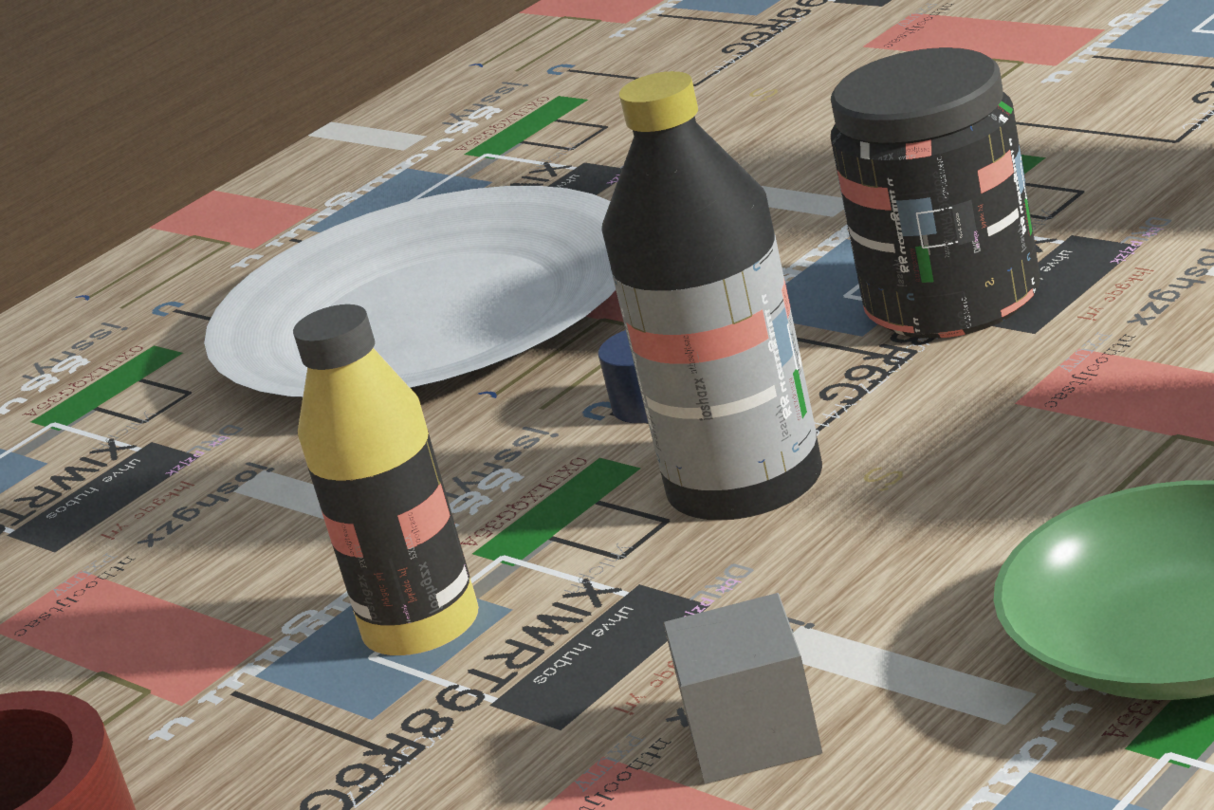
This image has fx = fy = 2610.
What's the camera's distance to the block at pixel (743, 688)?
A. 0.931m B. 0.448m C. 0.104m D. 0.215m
A. 0.931m
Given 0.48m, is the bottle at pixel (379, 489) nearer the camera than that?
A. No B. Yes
A. No
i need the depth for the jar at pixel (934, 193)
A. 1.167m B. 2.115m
A. 1.167m
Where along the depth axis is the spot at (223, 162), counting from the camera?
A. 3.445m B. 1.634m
A. 3.445m
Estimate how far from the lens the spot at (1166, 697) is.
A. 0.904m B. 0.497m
A. 0.904m
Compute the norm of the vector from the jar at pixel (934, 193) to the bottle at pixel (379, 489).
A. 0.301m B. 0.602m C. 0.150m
A. 0.301m
